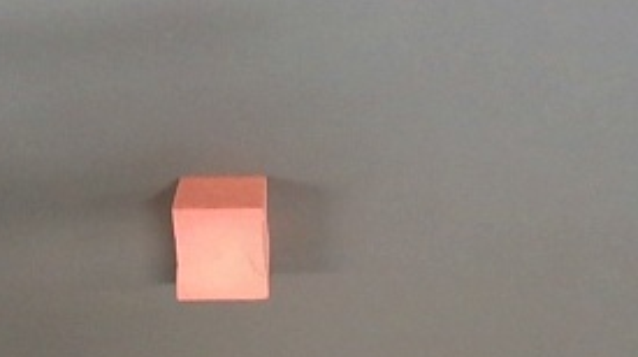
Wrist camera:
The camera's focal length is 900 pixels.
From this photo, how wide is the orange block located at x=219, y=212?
0.058 meters
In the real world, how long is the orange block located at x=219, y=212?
0.081 meters
